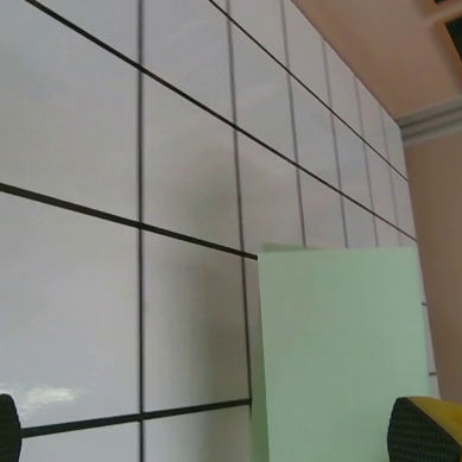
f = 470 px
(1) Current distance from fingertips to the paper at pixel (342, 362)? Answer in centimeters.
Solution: 15.5 centimeters.
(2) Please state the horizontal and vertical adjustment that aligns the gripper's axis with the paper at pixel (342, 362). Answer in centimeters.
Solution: Right: 6.9 centimeters, then down: 8.1 centimeters.
